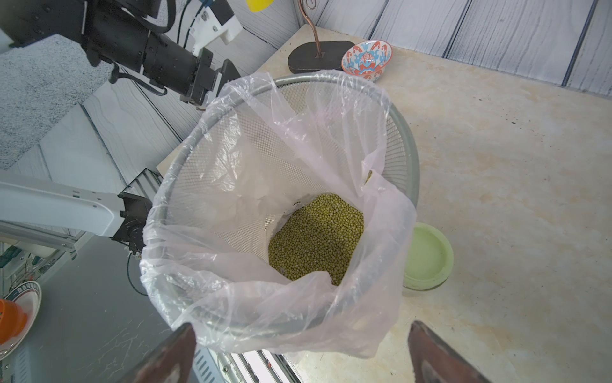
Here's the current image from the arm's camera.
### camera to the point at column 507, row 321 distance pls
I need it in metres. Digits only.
0.298

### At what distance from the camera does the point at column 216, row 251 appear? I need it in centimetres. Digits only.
22.0

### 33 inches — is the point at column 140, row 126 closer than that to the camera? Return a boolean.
True

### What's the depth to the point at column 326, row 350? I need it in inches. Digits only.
5.3

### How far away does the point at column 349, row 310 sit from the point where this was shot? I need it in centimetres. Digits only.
12.5

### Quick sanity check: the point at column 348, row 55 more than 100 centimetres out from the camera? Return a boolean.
False

